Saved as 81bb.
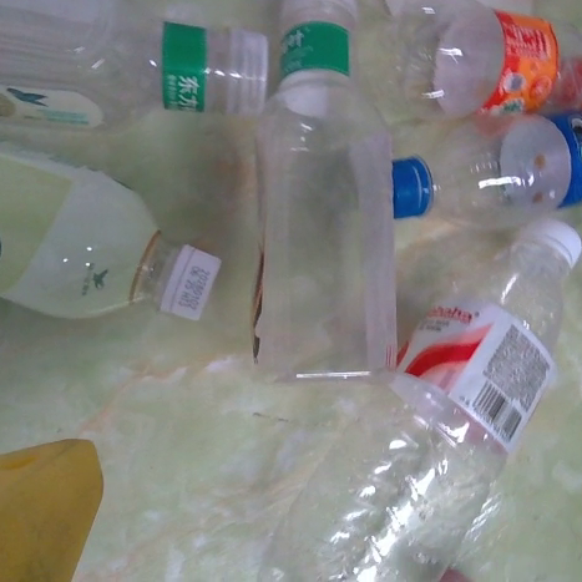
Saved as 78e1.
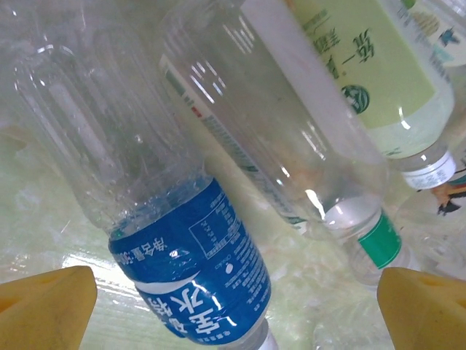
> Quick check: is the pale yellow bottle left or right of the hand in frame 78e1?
Right
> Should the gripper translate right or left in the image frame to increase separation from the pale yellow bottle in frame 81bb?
Right
